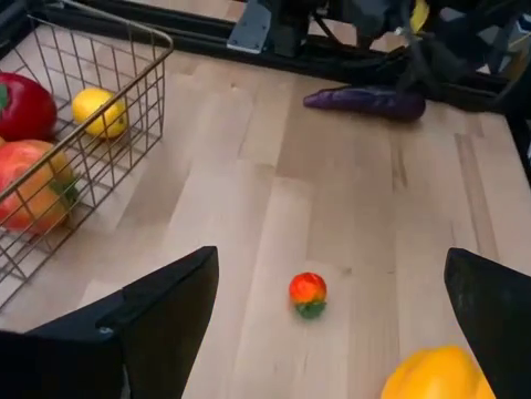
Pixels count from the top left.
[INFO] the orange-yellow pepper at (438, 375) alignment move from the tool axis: 8.9 centimeters to the right; 13.7 centimeters down.
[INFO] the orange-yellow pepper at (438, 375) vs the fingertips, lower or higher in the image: Lower.
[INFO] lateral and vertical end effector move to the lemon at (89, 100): 22.8 centimeters to the left; 2.9 centimeters up.
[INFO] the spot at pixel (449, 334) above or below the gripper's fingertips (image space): Below.
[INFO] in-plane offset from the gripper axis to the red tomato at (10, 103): 28.7 centimeters to the left; 2.9 centimeters up.
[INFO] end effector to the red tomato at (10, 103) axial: 26.1 centimeters.
